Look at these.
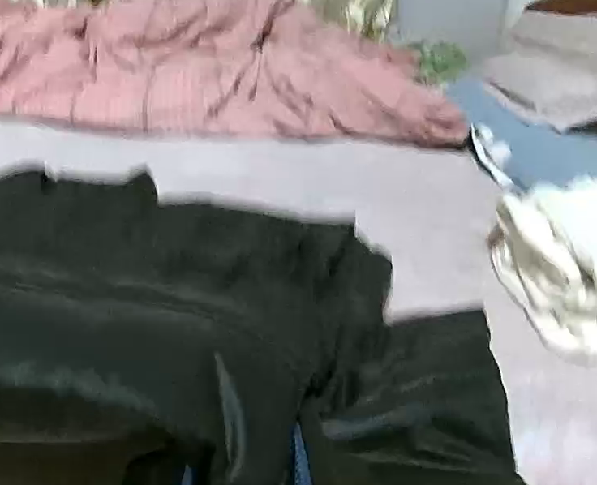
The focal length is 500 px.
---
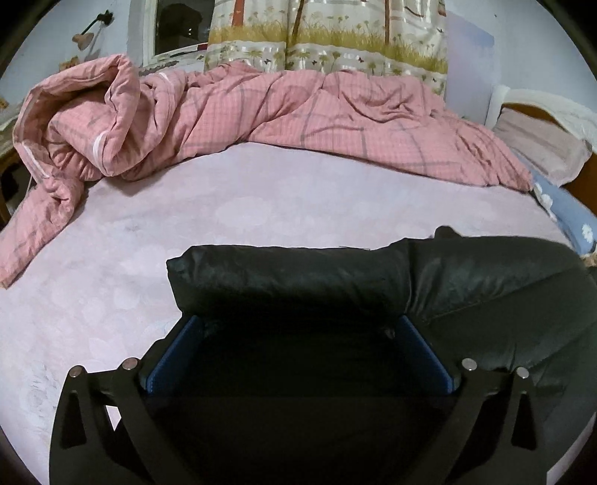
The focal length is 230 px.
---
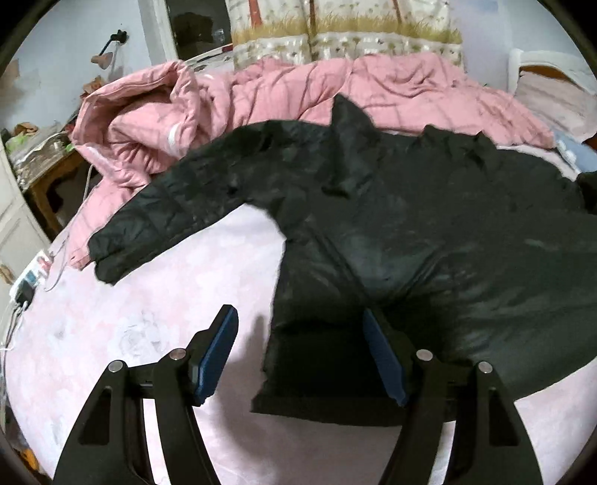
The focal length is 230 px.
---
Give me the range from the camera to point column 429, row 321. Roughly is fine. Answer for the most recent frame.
12 cm
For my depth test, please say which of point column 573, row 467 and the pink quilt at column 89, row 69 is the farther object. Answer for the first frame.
the pink quilt at column 89, row 69
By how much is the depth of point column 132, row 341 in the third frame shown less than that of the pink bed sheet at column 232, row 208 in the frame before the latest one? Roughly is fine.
11 cm
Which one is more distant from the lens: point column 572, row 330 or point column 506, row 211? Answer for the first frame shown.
point column 506, row 211
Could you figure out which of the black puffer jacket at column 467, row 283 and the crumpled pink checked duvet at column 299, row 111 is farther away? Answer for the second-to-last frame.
the crumpled pink checked duvet
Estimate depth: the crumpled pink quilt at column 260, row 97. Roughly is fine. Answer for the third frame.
44 cm
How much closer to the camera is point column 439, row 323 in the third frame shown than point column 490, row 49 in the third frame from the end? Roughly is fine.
137 cm
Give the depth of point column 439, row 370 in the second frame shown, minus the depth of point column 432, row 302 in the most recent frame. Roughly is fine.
-7 cm
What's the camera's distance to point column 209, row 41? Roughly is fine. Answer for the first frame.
88 cm
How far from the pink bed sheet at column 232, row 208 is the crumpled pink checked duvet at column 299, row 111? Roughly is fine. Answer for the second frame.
30 cm
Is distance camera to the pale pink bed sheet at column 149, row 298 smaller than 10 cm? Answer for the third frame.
no
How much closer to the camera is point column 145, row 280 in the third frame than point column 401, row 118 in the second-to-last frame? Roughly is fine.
24 cm
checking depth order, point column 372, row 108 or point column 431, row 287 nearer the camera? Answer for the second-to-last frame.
point column 431, row 287
